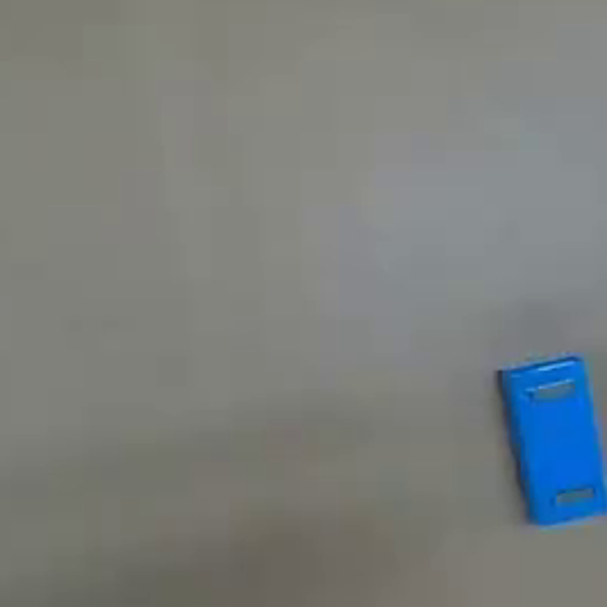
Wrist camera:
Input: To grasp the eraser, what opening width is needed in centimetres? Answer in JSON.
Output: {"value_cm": 5.7}
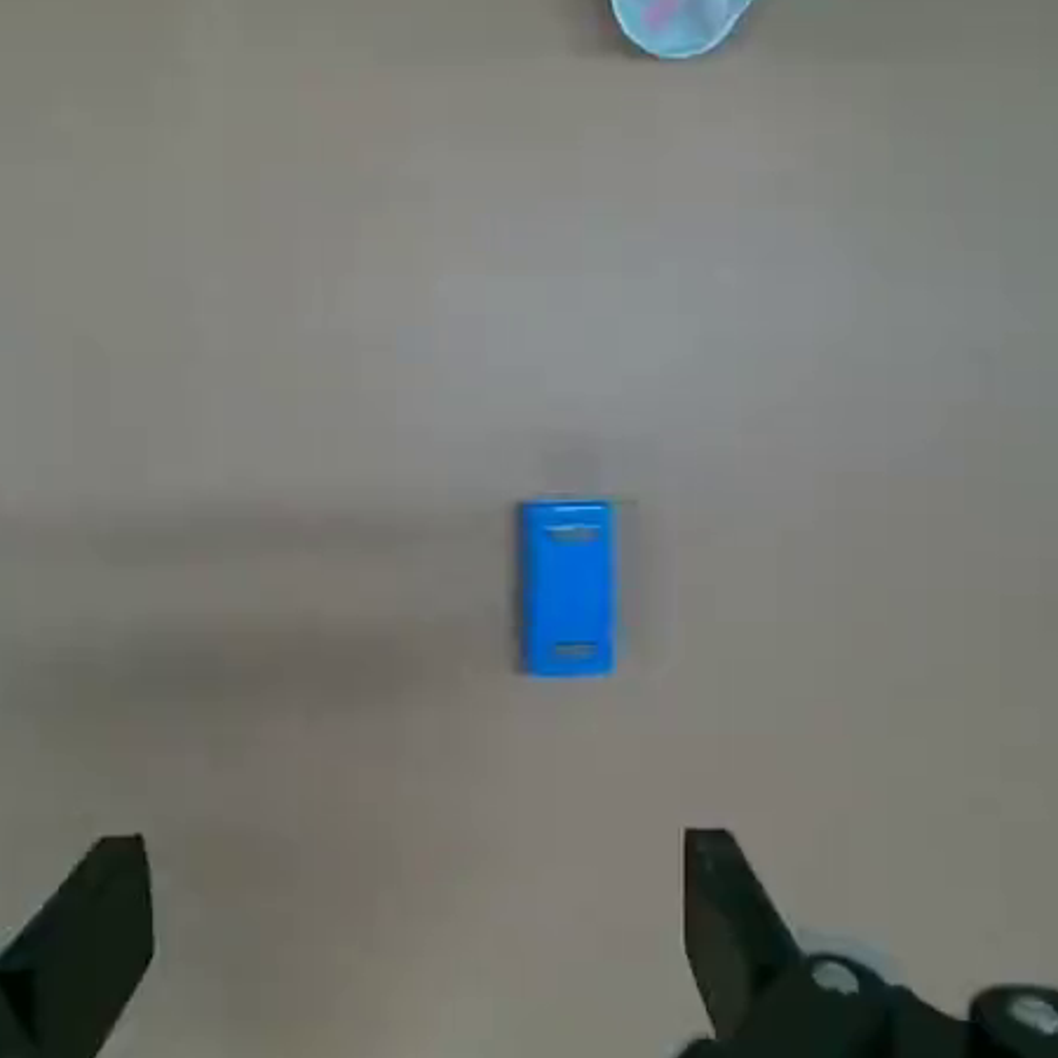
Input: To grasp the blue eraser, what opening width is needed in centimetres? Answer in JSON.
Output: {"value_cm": 5.8}
